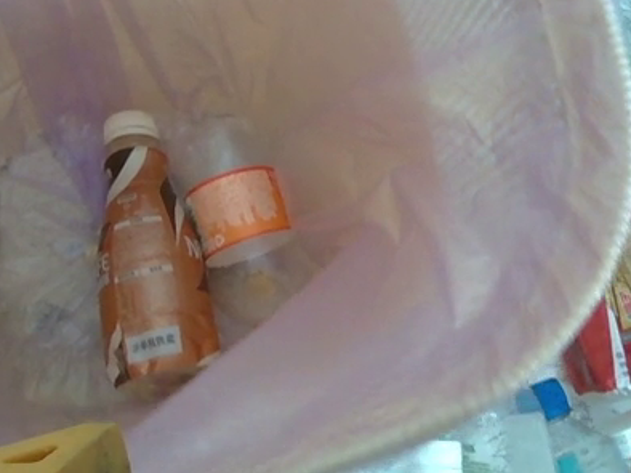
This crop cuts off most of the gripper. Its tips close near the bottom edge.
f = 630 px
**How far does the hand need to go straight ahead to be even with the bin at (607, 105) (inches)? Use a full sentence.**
The gripper's remaining advance to be level with the bin at (607, 105) is 3.0 inches.

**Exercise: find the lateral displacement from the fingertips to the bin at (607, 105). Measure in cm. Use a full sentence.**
To line the gripper up with the bin at (607, 105), it needs to move 5.3 centimeters to the right.

